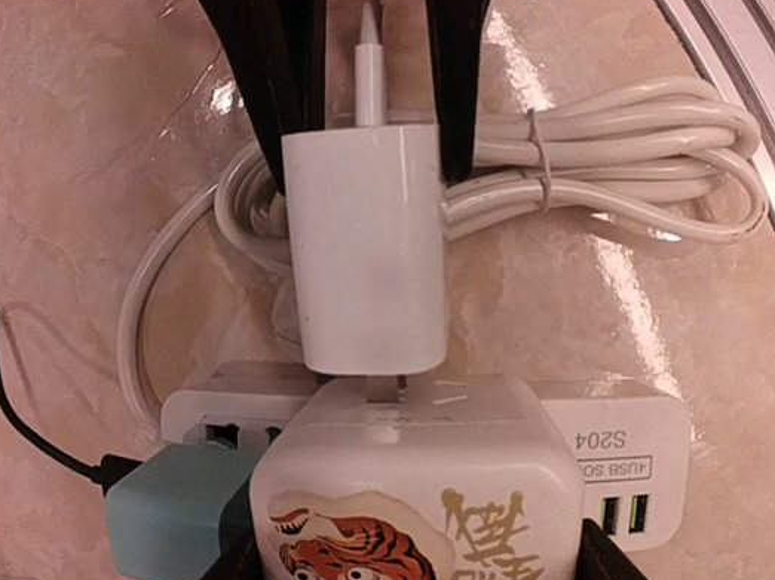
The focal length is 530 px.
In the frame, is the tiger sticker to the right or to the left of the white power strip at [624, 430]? Left.
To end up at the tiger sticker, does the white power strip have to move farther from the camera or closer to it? Closer.
